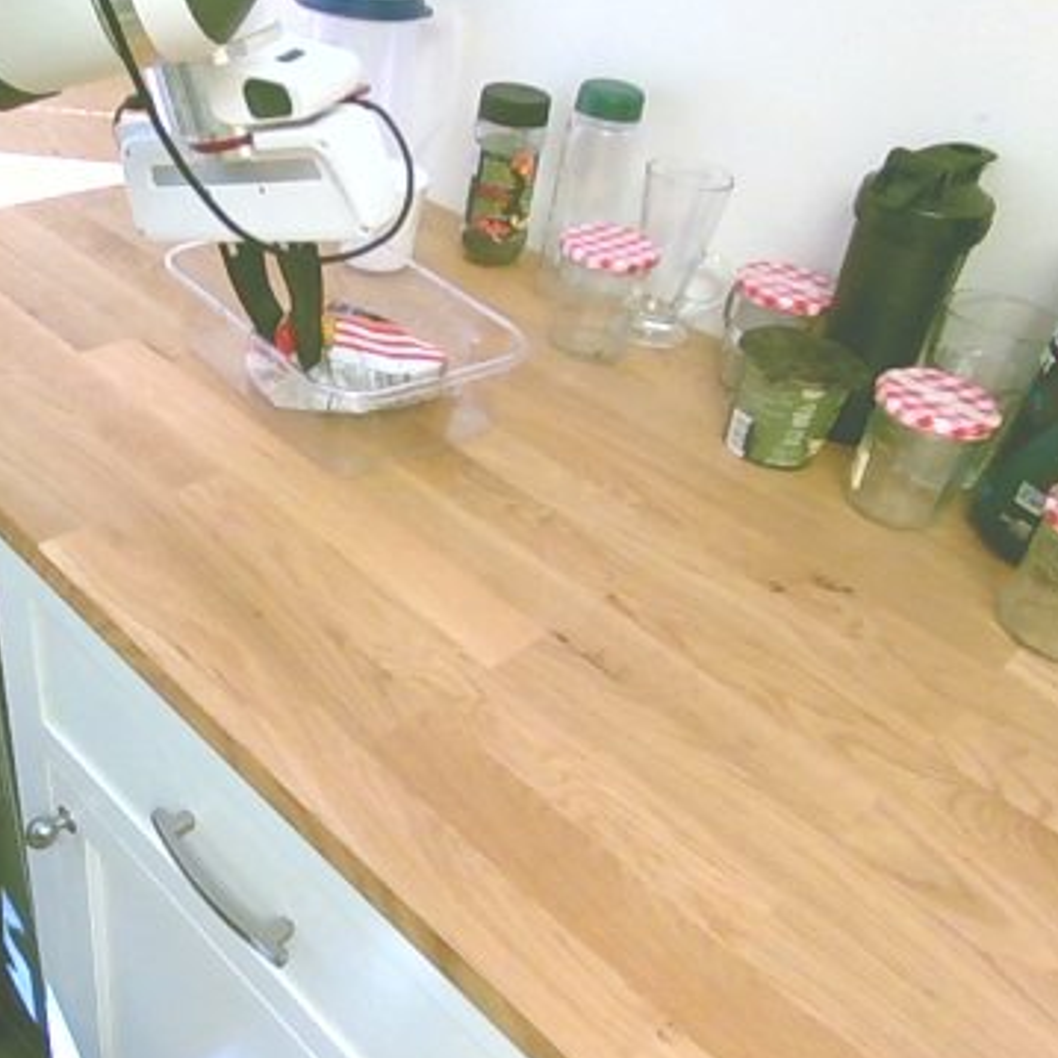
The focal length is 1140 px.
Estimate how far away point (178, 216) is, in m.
0.771
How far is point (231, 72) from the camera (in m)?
0.659
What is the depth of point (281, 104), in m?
0.656
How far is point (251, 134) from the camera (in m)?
0.702
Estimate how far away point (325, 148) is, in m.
0.669
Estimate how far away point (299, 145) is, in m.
0.683
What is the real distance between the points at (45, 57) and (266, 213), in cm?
17.9
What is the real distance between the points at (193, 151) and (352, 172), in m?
0.123
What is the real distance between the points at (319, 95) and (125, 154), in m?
0.176
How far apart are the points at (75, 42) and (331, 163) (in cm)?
16.3
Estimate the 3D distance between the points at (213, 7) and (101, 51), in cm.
6.3
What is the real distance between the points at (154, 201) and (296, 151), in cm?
13.1
